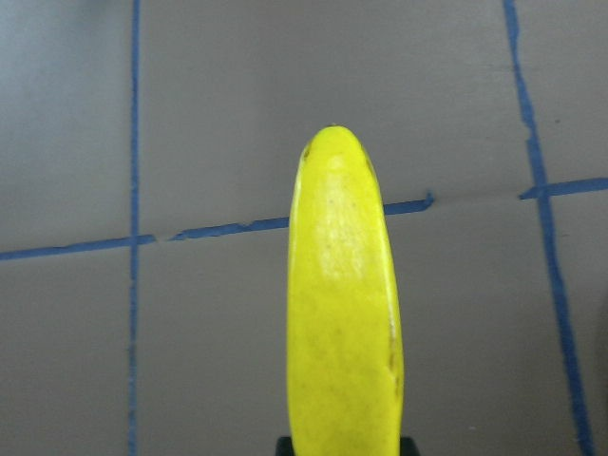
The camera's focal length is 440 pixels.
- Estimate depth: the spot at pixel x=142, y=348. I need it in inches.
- I'd estimate 17.6 in.
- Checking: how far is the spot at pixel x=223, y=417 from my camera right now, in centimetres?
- Maybe 40.8 cm.
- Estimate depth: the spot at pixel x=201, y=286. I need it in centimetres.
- I'd estimate 43.8 cm.
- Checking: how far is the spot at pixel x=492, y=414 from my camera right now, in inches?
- Maybe 13.5 in.
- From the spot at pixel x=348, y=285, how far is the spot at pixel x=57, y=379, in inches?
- It comes to 18.4 in.
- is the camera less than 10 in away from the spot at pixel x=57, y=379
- No.
